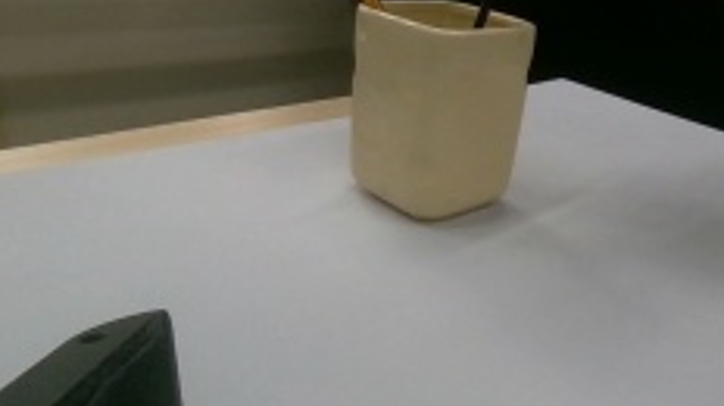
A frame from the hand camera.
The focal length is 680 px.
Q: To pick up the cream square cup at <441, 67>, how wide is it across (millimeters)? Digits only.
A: 96
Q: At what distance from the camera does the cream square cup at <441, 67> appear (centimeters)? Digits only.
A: 34.8
